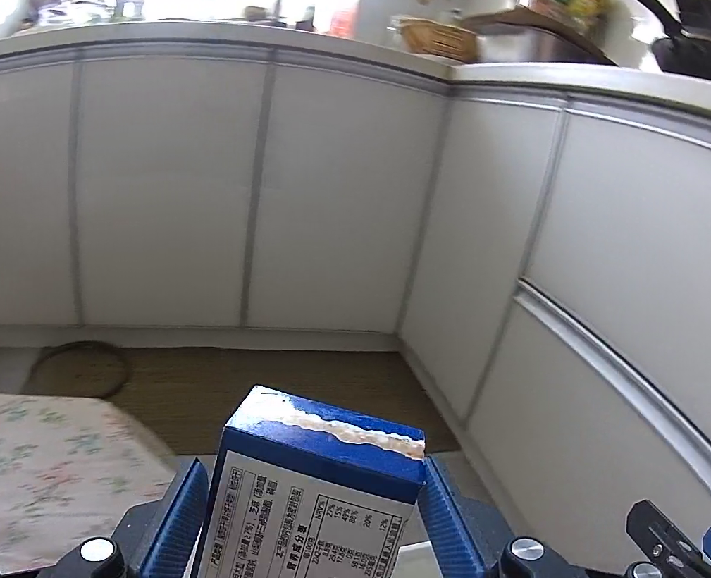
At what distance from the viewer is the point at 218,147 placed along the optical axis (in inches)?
32.54

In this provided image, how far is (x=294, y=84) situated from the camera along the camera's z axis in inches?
32.23

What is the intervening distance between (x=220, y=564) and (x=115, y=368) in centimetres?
93.9

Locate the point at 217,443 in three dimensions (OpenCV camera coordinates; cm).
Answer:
(-26.0, 28.7, 75.4)

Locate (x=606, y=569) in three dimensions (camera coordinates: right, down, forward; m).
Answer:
(0.343, 0.343, 0.410)

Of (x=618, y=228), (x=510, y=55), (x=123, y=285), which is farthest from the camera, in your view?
(x=123, y=285)

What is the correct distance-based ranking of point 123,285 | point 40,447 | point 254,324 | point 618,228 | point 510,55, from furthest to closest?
point 254,324, point 123,285, point 510,55, point 618,228, point 40,447

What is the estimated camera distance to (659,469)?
38.3 cm

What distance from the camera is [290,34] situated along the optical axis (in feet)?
2.494

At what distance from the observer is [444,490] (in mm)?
98

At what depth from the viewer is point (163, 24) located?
67.6 cm

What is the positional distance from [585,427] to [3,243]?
45.74 inches

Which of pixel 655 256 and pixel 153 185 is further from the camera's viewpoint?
pixel 153 185

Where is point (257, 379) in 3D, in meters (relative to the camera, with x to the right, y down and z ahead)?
(-0.222, 0.204, 0.957)

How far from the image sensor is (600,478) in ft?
1.533

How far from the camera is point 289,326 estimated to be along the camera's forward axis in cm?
104.6

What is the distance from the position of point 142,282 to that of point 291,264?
34.0 cm

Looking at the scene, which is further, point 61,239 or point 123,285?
point 123,285

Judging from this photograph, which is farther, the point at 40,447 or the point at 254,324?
the point at 254,324

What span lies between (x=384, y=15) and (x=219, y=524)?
1.556m

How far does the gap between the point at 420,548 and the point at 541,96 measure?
2.229ft

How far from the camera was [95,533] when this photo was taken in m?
0.281

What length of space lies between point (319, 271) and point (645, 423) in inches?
29.67
